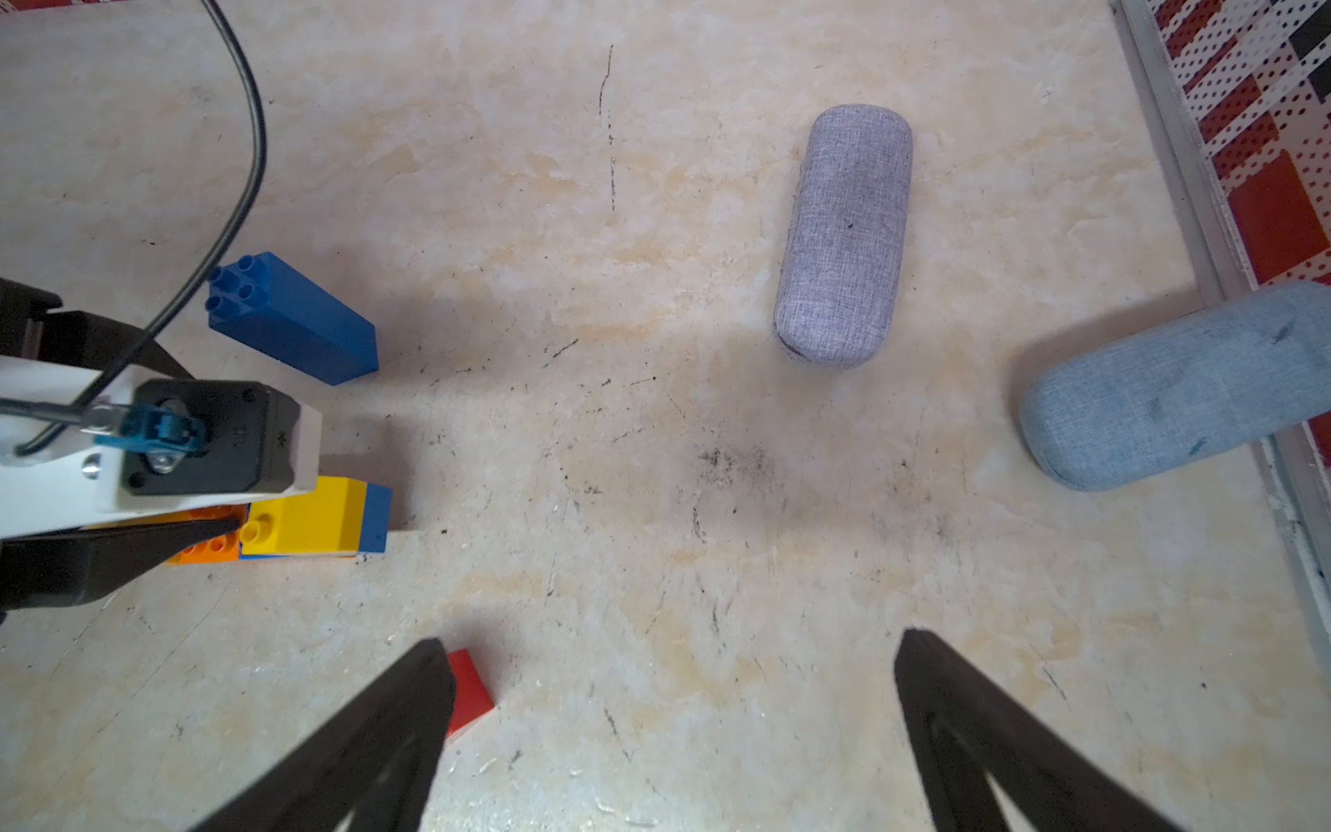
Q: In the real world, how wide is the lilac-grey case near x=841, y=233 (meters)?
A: 0.063 meters
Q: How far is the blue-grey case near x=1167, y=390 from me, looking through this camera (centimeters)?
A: 22.2 centimeters
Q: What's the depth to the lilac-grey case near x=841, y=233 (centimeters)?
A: 25.7 centimeters
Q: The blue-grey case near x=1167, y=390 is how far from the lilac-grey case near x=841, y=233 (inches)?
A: 6.6 inches
